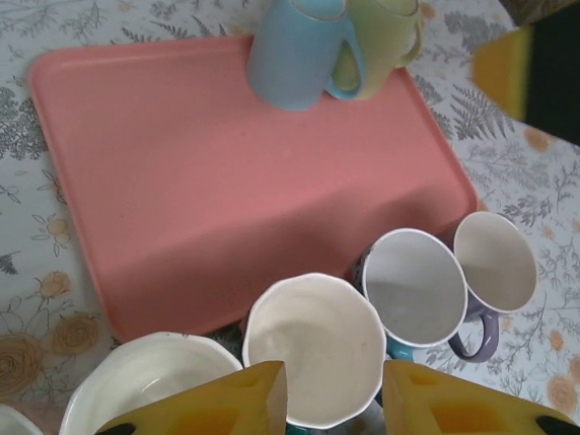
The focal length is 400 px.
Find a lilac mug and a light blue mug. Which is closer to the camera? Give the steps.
Lilac mug: pixel (494, 256), depth ≈ 36.6 cm
Light blue mug: pixel (305, 27), depth ≈ 31.8 cm
Depths: 31.8 < 36.6
Answer: light blue mug
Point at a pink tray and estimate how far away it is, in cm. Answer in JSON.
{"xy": [208, 193], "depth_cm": 34.2}
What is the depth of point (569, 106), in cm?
14.2
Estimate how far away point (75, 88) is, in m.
0.333
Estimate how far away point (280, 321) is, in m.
0.308
